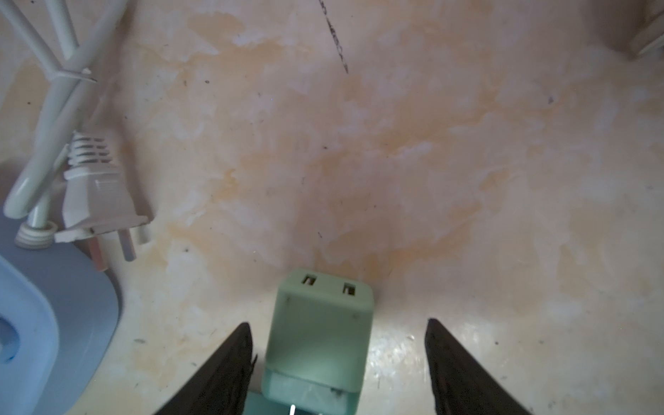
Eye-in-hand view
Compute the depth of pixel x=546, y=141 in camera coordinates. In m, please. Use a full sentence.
Pixel x=546, y=141 has a depth from the camera of 0.10 m.

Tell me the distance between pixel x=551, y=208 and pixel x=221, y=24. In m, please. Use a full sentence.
Pixel x=551, y=208 and pixel x=221, y=24 sit about 0.17 m from each other.

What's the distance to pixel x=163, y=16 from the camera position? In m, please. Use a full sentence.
The scene depth at pixel x=163, y=16 is 0.12 m.

